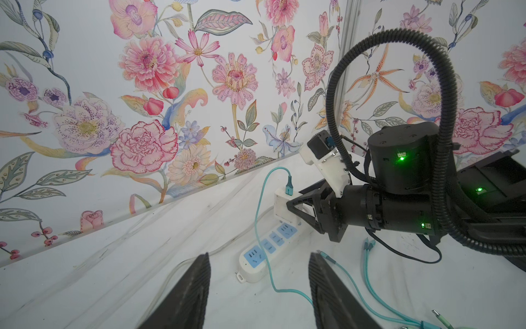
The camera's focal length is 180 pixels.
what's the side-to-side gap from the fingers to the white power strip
right 3.7cm
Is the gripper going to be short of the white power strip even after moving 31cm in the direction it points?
no
